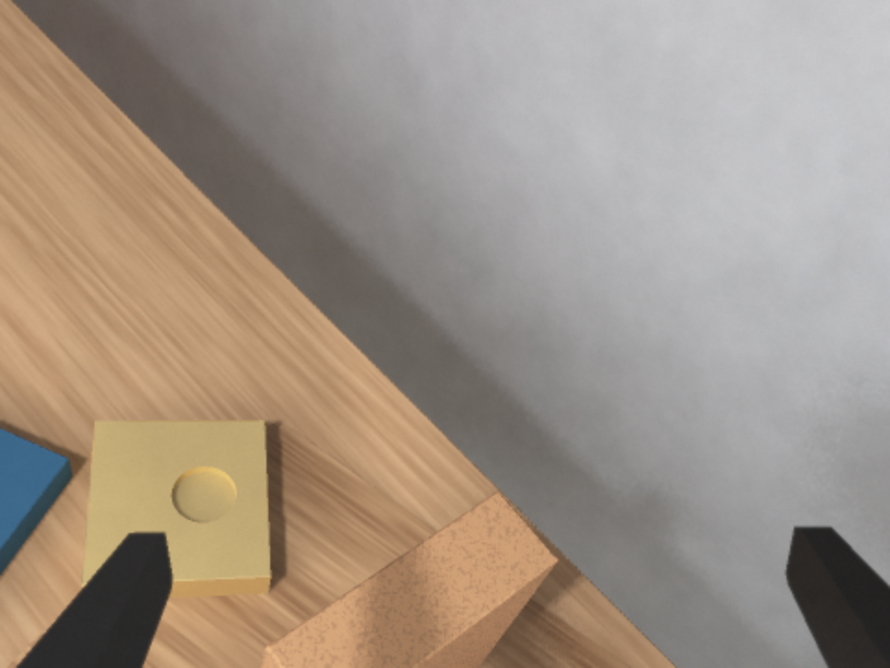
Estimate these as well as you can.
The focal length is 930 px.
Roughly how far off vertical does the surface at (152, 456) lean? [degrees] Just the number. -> 90
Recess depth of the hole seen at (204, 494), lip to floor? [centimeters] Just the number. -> 0.4
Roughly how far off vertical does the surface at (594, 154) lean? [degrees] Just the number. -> 0
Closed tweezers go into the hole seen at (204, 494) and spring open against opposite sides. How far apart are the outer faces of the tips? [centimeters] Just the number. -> 2.5
